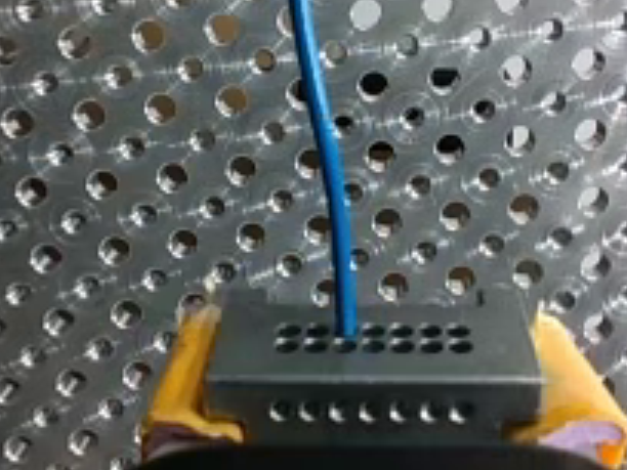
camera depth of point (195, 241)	10.9 inches.
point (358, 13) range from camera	9.9 inches.
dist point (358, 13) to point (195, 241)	3.2 inches.
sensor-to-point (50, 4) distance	10.0 inches.
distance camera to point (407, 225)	10.6 inches.
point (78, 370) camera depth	11.2 inches.
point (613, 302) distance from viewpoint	10.8 inches.
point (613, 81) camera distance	10.0 inches.
